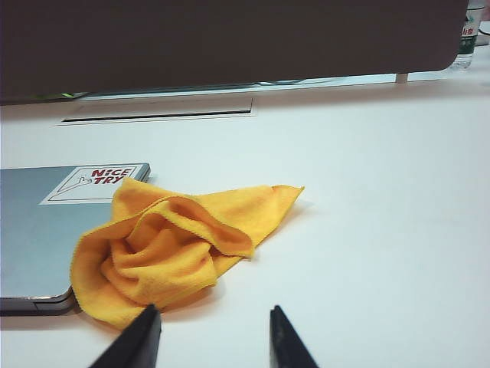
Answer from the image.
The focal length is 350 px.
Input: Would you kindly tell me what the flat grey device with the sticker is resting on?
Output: The white table
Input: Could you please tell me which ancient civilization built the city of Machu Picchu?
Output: Machu Picchu was built by the Inca.
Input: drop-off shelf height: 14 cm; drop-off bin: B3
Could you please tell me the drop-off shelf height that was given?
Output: 14 cm
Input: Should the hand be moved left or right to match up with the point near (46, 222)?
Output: left
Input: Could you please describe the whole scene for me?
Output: A crumpled yellow-orange cloth lies on a white table, partly over the edge of a closed grey laptop-like device with a sticker on it. A wide dark panel runs across the top of the view, and a bottle is partly visible in the far right corner. Two dark gripper fingers show at the bottom edge.
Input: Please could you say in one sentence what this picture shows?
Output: The picture shows a white tabletop with a crumpled yellow-orange cloth beside a flat grey device, seen from just behind a dark gripper.
